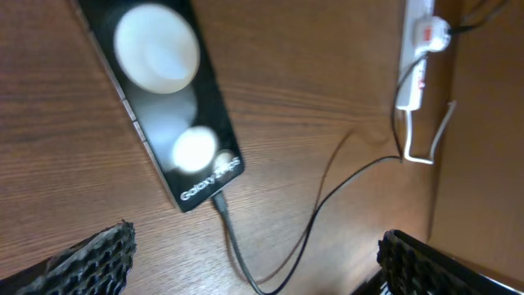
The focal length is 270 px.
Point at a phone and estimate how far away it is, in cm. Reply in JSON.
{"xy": [144, 32], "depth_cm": 16.8}
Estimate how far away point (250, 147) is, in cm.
25.4
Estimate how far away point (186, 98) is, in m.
0.193
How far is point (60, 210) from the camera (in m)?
0.157
